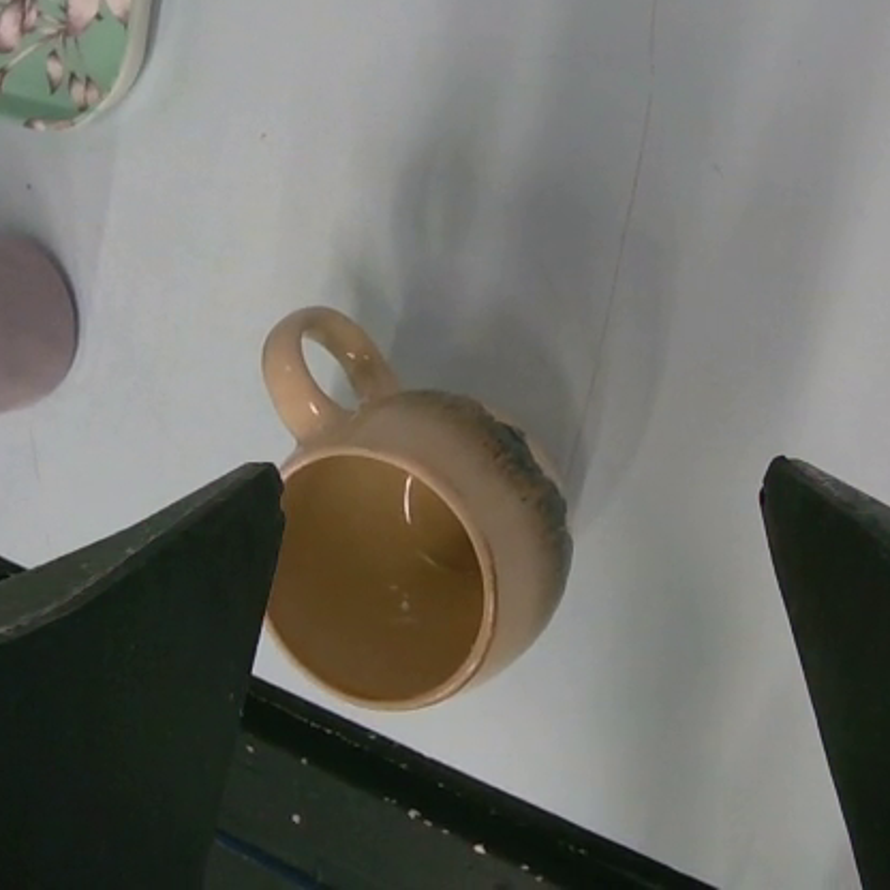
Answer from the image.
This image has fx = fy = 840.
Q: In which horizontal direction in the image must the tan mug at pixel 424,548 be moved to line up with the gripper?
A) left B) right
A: B
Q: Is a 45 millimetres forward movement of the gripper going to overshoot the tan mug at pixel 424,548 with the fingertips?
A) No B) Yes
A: A
